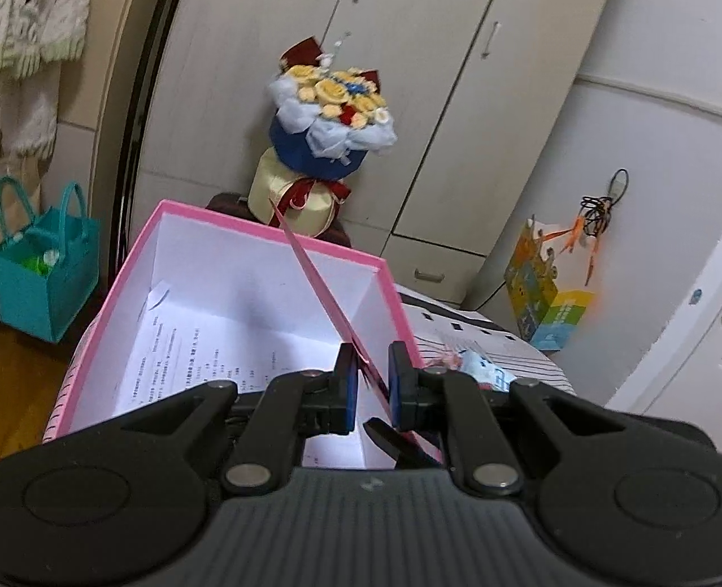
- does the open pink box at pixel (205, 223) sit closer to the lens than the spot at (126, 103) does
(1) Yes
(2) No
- 1
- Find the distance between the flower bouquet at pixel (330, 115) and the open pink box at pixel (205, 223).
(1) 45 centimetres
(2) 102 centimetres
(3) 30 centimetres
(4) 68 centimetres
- 1
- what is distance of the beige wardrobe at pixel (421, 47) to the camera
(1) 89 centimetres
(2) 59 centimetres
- 1
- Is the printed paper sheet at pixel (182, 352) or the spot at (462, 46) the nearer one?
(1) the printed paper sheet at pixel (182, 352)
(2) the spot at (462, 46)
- 1
